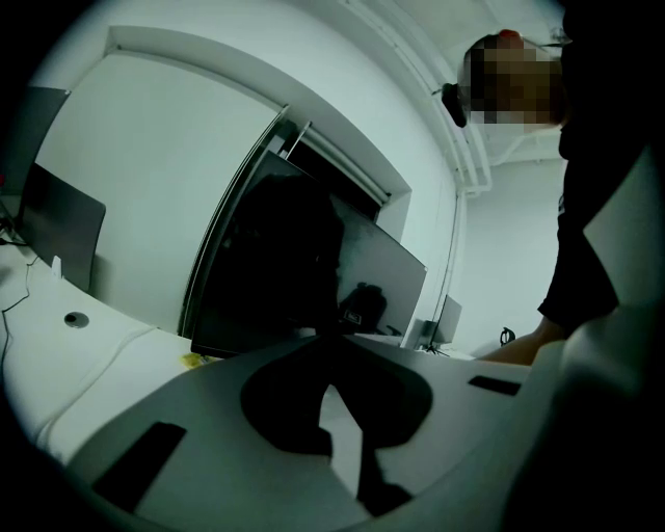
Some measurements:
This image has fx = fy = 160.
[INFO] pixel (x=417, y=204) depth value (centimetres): 96.7
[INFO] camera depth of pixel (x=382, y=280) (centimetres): 40.5
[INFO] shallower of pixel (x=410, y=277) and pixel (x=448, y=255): pixel (x=410, y=277)
